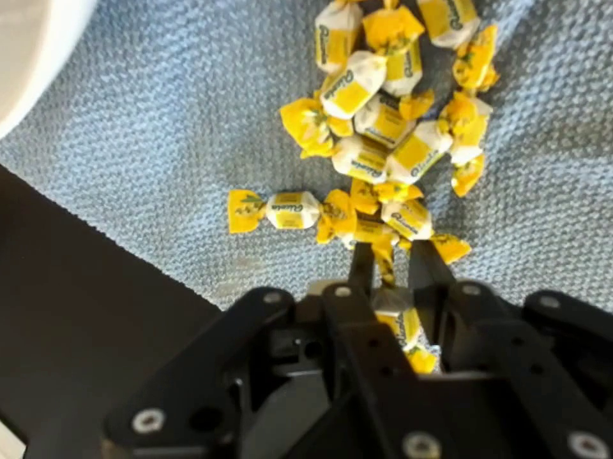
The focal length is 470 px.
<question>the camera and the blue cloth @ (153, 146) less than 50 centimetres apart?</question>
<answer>yes</answer>
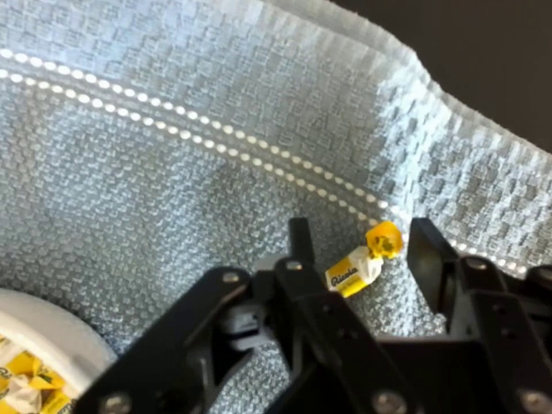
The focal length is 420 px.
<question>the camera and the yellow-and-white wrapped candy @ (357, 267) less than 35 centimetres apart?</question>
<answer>yes</answer>
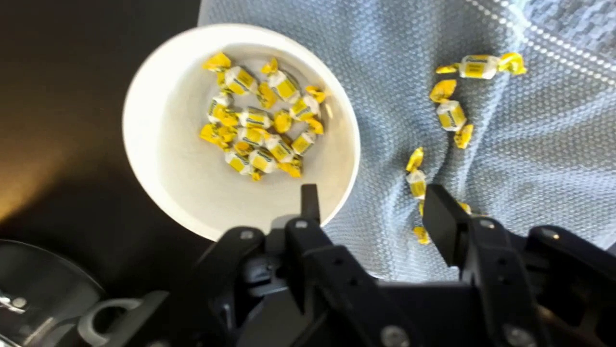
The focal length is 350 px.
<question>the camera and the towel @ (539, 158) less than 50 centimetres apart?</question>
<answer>yes</answer>
